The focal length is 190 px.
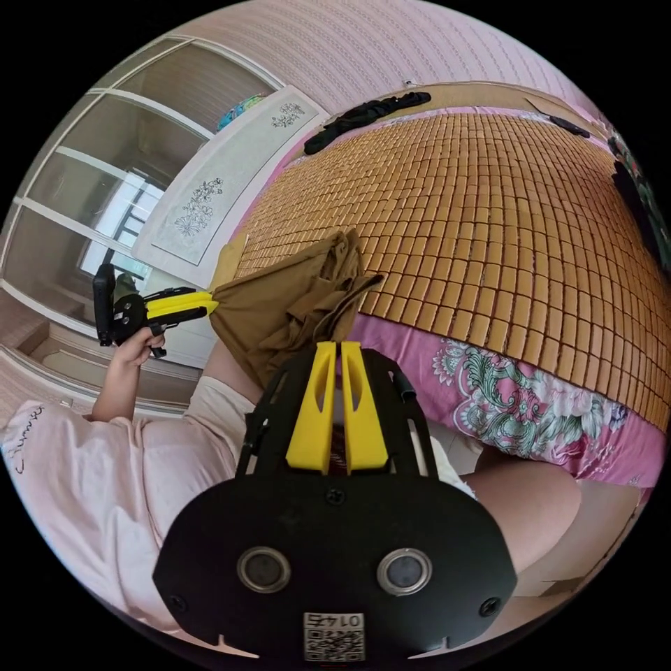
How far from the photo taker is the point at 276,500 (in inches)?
1.67

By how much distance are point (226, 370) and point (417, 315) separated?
0.41 metres

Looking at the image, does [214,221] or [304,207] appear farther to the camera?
[214,221]

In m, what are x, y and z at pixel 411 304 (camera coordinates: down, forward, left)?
(-0.057, 0.271, -0.111)

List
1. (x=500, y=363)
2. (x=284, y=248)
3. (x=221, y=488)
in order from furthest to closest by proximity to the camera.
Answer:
(x=284, y=248) > (x=500, y=363) > (x=221, y=488)

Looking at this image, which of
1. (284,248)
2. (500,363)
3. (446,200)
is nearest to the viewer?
(500,363)

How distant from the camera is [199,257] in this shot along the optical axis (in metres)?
0.97

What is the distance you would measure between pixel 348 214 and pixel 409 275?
0.26 m

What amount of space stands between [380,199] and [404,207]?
3.14 inches

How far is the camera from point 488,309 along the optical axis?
0.20m

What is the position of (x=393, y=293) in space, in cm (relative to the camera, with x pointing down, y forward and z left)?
(-7.8, 29.5, -9.1)

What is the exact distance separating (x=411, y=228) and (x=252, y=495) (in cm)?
39.4

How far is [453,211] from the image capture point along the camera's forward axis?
259 millimetres

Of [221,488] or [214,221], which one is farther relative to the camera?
[214,221]

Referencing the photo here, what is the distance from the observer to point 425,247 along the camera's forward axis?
28.0 centimetres

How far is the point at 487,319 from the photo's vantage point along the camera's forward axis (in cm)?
20.1

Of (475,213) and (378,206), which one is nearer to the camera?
(475,213)

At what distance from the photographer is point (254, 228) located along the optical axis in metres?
0.82

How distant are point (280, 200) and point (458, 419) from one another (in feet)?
3.32

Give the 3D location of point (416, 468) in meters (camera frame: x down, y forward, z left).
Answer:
(0.042, 0.054, -0.027)

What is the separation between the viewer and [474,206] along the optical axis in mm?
237

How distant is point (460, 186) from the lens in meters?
0.26

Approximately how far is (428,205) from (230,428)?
0.57m
